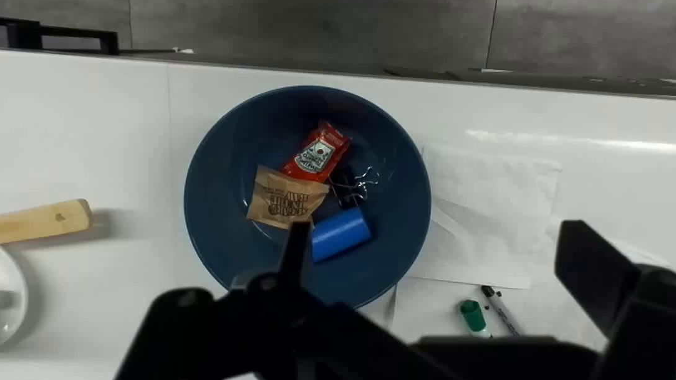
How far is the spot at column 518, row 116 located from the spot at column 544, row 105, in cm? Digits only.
2.3
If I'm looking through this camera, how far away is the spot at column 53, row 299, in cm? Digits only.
41.4
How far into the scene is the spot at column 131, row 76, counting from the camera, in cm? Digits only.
36.1
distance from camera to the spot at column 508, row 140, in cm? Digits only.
37.9
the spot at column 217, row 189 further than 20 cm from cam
yes
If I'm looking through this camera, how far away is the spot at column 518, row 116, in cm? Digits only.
37.3
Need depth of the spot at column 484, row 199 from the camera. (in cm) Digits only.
39.3
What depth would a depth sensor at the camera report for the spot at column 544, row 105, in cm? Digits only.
37.0
